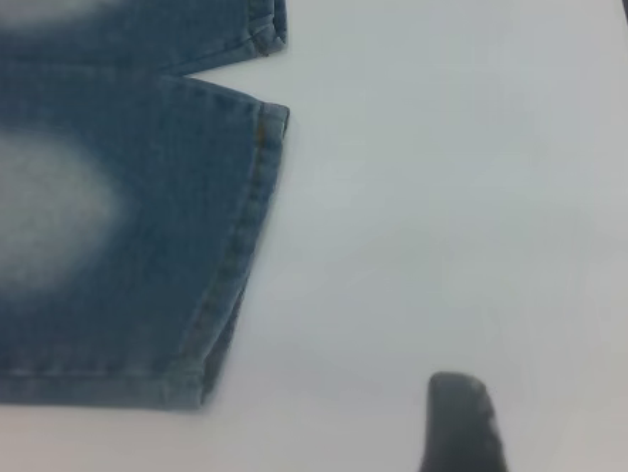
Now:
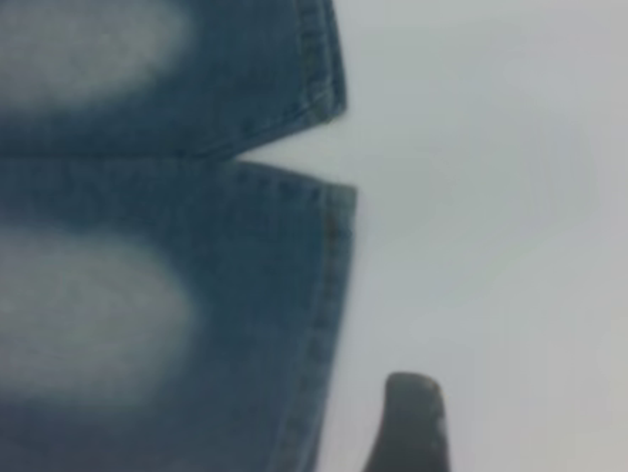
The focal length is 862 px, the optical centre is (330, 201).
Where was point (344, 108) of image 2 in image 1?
[284, 44]
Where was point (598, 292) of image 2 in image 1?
[517, 208]
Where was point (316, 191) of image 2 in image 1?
[250, 105]
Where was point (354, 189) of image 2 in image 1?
[287, 109]
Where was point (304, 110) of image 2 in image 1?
[245, 41]
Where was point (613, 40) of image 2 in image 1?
[539, 2]
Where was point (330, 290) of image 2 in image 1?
[256, 193]
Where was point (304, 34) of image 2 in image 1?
out of view
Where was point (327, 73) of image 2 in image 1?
[269, 13]
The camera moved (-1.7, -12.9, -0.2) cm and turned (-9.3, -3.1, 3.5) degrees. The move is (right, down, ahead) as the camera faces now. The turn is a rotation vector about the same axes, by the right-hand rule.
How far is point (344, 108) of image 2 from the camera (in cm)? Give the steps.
Match in image 1: (284, 44)
Lens distortion: small
With the camera's turn undone = (284, 44) rotated by (9.3, 3.1, -3.5) degrees = (315, -104)
Disparity in y = -104 - 108 = -212 px
Pixels from centre = -104 - 201 = -305 px
Depth = (focal length * move down - pixels from centre * move ahead) / disparity = (862 * (-12.9) - (-305) * (-0.2)) / (-212) = (-11119.8 - 61) / (-212) = -11180.8 / (-212) = 52.7 cm
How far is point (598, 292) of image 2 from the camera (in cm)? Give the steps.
Match in image 1: (517, 208)
Lens distortion: small
With the camera's turn undone = (517, 208) rotated by (9.3, 3.1, -3.5) degrees = (565, 53)
Disparity in y = 53 - 292 = -239 px
Pixels from centre = 53 - 201 = -148 px
Depth = (focal length * move down - pixels from centre * move ahead) / disparity = (862 * (-12.9) - (-148) * (-0.2)) / (-239) = (-11119.8 - 29.6) / (-239) = -11149.4 / (-239) = 46.7 cm
